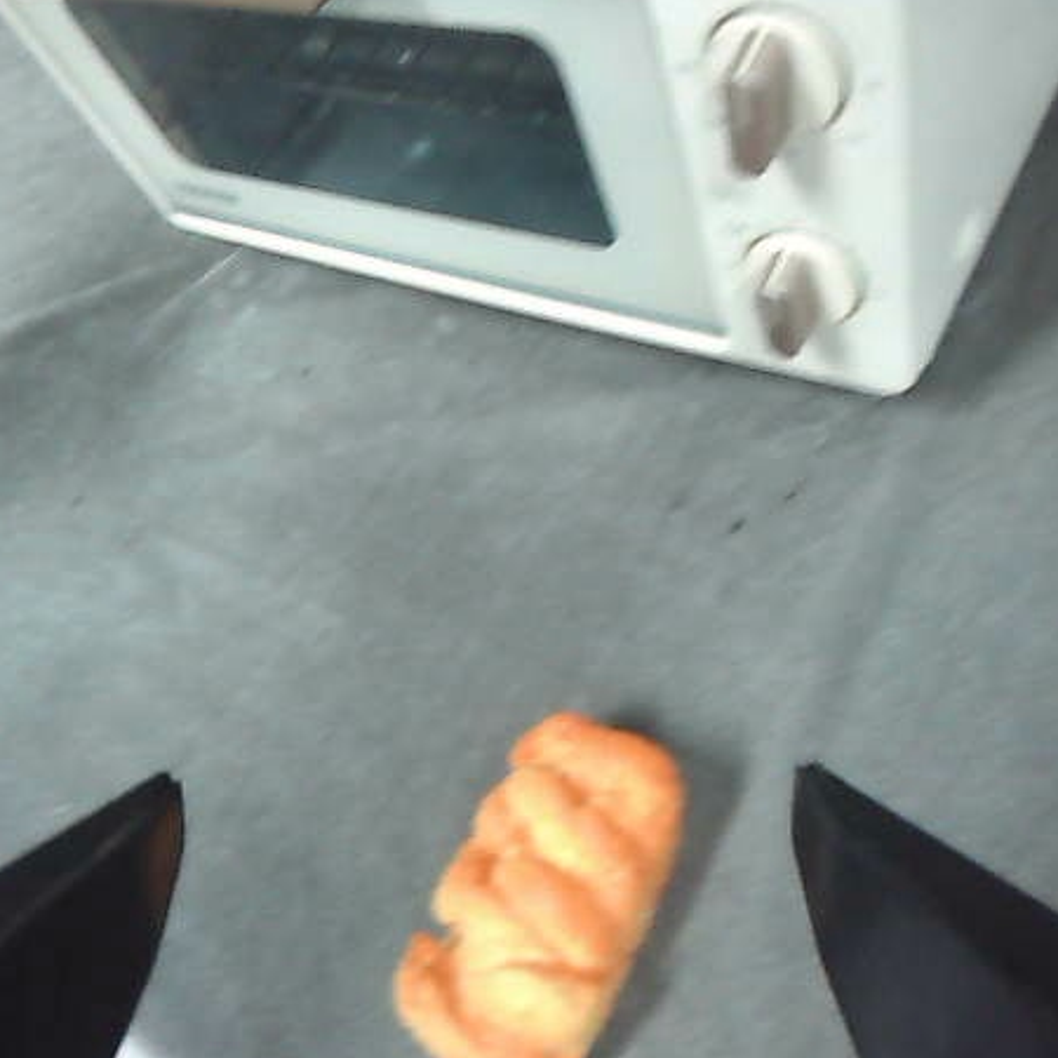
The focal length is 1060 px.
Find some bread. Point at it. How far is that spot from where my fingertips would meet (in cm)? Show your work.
Where the fingertips would meet: pixel (495, 803), depth: about 12.3 cm
Bread: pixel (548, 894), depth: about 29.8 cm
Ahead = object depth - fingertip depth = 29.8 - 12.3 = 17.5 cm
Right of the fingertips: about 1.7 cm
Down from the fingertips: about 6.8 cm
Total distance = sqrt(ahead^2 + right^2 + down^2) = sqrt(17.5^2 + 1.7^2 + 6.8^2) = 18.9 cm
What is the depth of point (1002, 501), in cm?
34.7
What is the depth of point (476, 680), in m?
0.38
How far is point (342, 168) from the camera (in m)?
0.51
